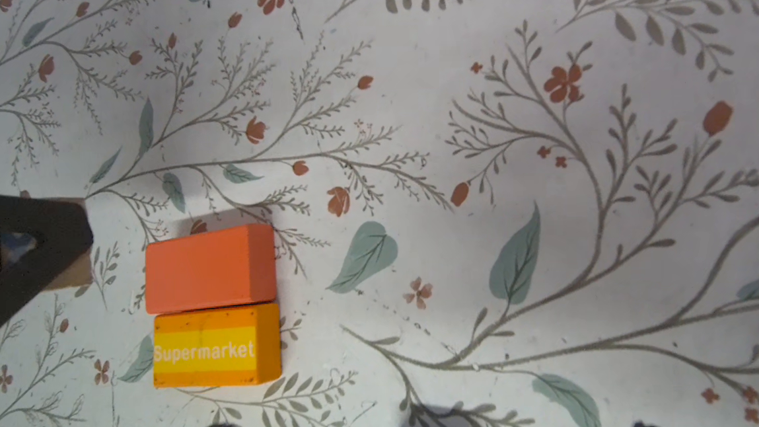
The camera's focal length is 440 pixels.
Q1. Does the striped orange-yellow block at pixel column 212, row 346 fall inside the right half of the frame?
A1. no

Q2. To push the striped orange-yellow block at pixel column 212, row 346 off the farther of the photo's left and right edges, which side of it do I poke, left or right?
A2. left

